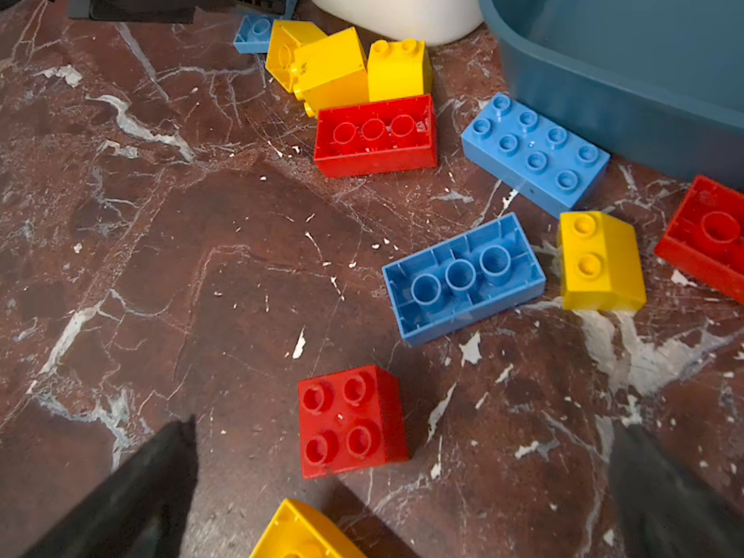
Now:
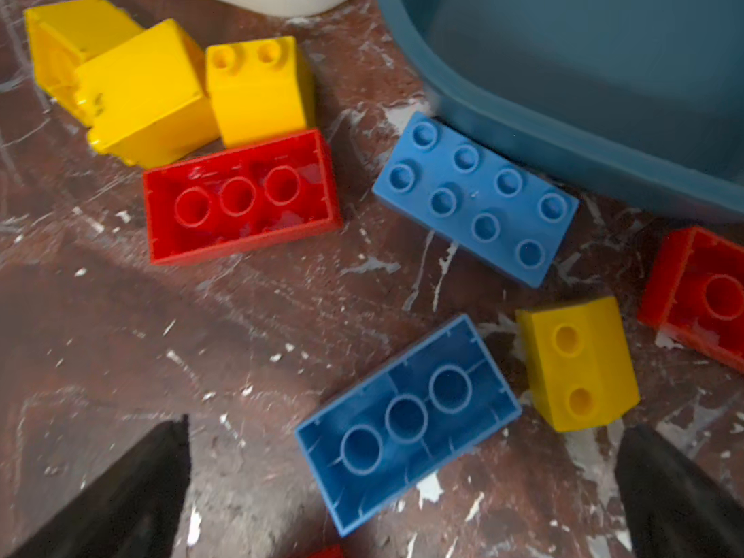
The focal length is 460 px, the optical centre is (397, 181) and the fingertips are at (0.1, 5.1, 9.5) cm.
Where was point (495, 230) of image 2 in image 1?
[542, 163]
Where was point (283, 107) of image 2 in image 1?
[411, 80]
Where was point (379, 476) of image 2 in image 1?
[435, 306]
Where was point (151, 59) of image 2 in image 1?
[338, 45]
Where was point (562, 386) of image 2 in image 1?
[576, 255]
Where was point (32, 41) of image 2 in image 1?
[271, 38]
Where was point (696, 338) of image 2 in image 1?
[692, 250]
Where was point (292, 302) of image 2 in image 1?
[393, 213]
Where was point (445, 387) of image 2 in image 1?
[491, 259]
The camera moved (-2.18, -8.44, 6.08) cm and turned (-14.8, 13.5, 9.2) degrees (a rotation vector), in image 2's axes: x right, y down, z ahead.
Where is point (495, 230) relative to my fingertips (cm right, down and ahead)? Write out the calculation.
Match in image 1: (542, 163)
Lens distortion: small
Corrected for the turn = (542, 163) rotated by (14.8, -13.5, -9.2) degrees = (419, 29)
Shift in y = 29 − 230 = -201 px
Pixels from centre = 29 − 181 = -152 px
Depth = (focal length × move down − pixels from centre × move ahead) ÷ shift = (460 × (-8.44) − (-152) × 6.08) ÷ (-201) = (-3882.4 − (-924.16)) ÷ (-201) = -2958.24 ÷ (-201) = 14.7 cm
Right of the camera ≈ 3.1 cm
Down from the camera ≈ 1.4 cm
From the fingertips = (right, down, depth) − fingertips = (3.1, 1.4, 14.7) − (0.1, 5.1, 9.5) = (3.0, -3.7, 5.2) cm
Would the fingertips close on that exact spot? no
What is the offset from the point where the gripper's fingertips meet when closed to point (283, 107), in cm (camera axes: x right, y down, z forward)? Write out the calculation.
Match in image 1: (411, 80)
Lens distortion: small
Corrected for the turn = (411, 80) rotated by (14.8, -13.5, -9.2) degrees = (268, -52)
Shift in y = -52 − 107 = -159 px
Pixels from centre = -52 − 181 = -233 px
Depth = (focal length × move down − pixels from centre × move ahead) ÷ shift = (460 × (-8.44) − (-233) × 6.08) ÷ (-159) = (-3882.4 − (-1416.64)) ÷ (-159) = -2465.76 ÷ (-159) = 15.5 cm
Right of the camera ≈ -3.9 cm
Down from the camera ≈ -2.3 cm
From the fingertips = (right, down, depth) − fingertips = (-3.9, -2.3, 15.5) − (0.1, 5.1, 9.5) = (-4.0, -7.4, 6.0) cm
Would the fingertips close on that exact spot? no
